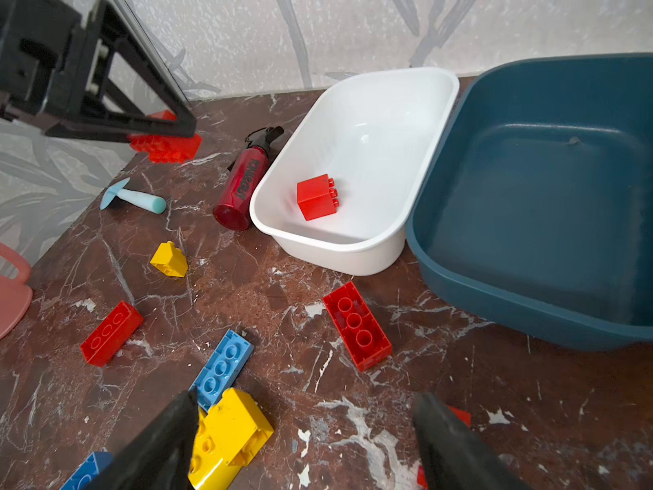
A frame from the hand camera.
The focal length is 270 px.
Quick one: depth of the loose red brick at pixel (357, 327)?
About 9.2 inches.

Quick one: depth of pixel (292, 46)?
About 20.1 inches.

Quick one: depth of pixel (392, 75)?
About 13.5 inches.

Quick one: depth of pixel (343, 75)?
About 20.4 inches.

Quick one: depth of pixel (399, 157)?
About 13.7 inches.

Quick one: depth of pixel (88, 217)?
About 19.3 inches.

